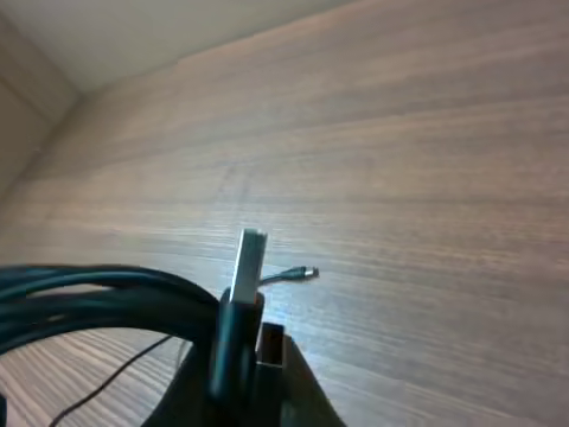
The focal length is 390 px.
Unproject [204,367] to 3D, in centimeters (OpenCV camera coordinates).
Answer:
(-1.5, 2.9, 7.1)

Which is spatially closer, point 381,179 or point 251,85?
point 381,179

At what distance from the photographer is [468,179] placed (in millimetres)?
302

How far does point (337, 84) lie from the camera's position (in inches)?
17.44

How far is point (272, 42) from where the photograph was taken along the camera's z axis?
57.5 centimetres

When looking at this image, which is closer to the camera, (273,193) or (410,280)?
(410,280)

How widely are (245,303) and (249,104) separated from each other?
459 millimetres

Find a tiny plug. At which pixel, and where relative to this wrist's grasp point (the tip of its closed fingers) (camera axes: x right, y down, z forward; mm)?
(298,275), offset (20, 17, 227)

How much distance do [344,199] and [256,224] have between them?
0.089 meters

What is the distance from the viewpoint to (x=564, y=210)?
0.260 metres

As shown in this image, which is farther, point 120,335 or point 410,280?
point 120,335

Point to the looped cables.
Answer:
(53,298)

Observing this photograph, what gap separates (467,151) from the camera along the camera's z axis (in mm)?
317

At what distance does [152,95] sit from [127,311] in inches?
26.49

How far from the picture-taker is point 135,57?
74.4cm

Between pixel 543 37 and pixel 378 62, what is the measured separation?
0.476 ft

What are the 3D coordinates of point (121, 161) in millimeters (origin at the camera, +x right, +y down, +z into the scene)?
(-260, -82, 591)

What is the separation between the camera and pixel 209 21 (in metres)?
0.630

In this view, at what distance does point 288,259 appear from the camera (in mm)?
335

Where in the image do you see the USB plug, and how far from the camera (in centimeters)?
(250,260), 8.0 centimeters
